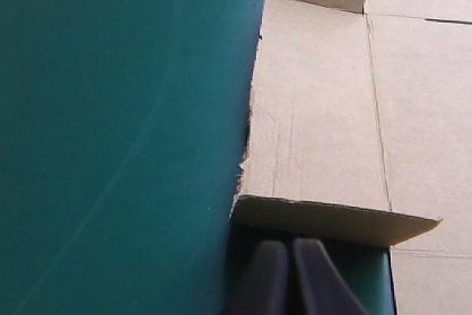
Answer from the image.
Input: How far past the fingertips, in the pointing direction, is the box near 471,117 (centimetres)? Roughly is fine. Return JSON.
Output: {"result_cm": 32}
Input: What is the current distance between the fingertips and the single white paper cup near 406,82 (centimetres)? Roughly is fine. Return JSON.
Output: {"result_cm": null}
